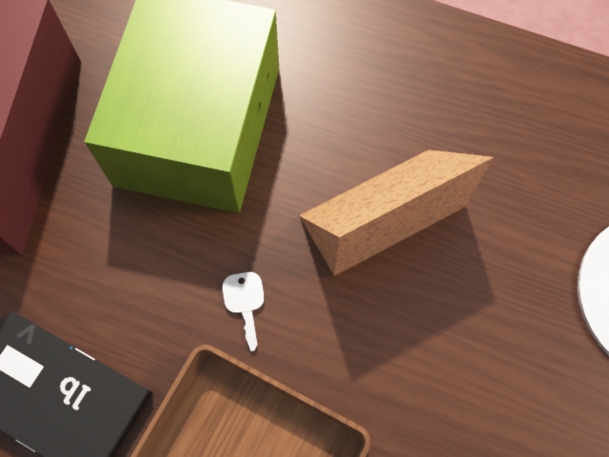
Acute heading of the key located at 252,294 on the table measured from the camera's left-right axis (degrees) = 80
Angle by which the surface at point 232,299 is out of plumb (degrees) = 90
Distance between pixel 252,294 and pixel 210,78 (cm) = 12.1
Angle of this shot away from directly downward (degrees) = 20
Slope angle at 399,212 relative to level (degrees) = 90
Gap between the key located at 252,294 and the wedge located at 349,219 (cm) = 3.8
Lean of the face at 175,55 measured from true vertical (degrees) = 90
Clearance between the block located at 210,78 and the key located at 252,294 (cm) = 3.8
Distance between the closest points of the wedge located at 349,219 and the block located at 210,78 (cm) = 3.4
